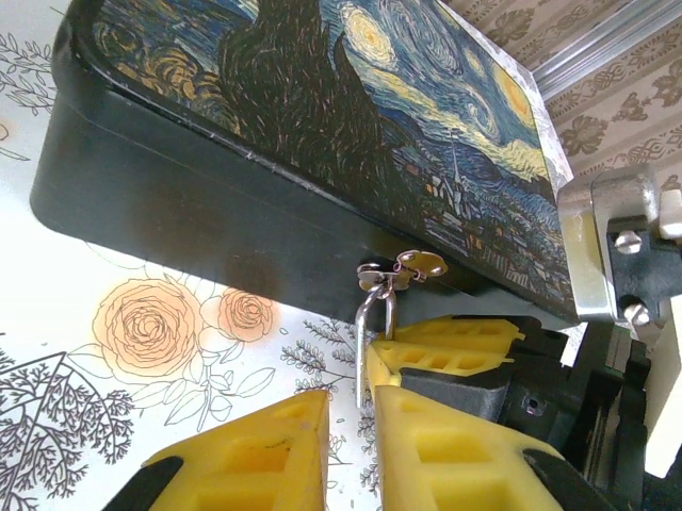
How far back from the lens is the shackle @ column 362, row 330? No need to be exact.

Approx. 176 millimeters

hey which is further back, the spot at column 74, row 91 or the clasp @ column 396, row 273

The clasp @ column 396, row 273

Which one is farther, camera-wise: the spot at column 99, row 203 or the spot at column 137, row 322?

The spot at column 137, row 322

What's the camera's distance to the spot at column 148, row 338? No need to be exact.

Approx. 156 millimeters

